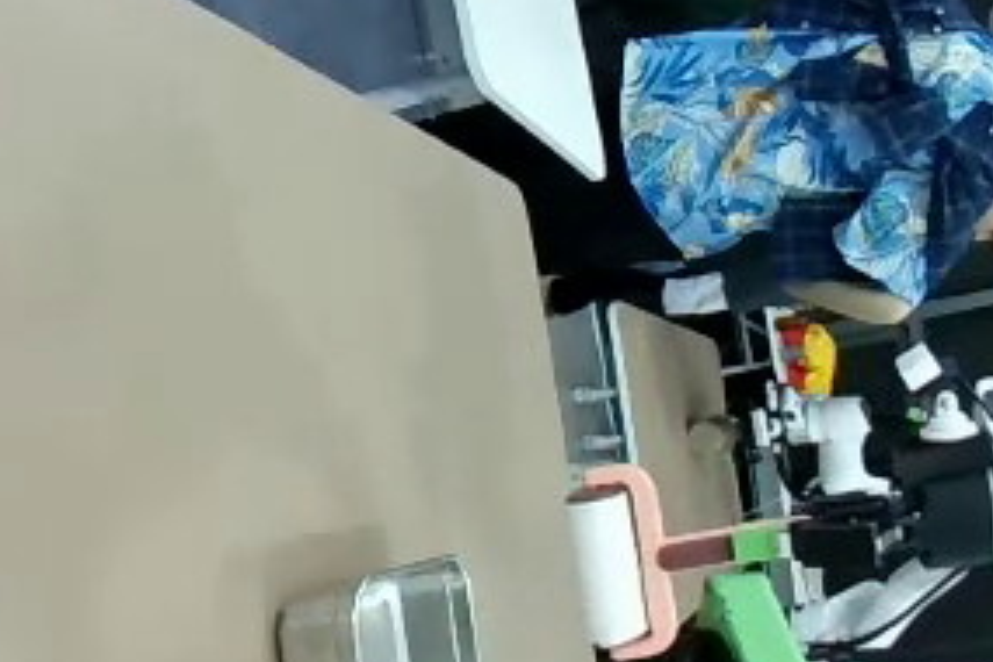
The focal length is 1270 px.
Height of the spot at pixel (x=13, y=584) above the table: 0.000 metres
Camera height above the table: 0.345 metres
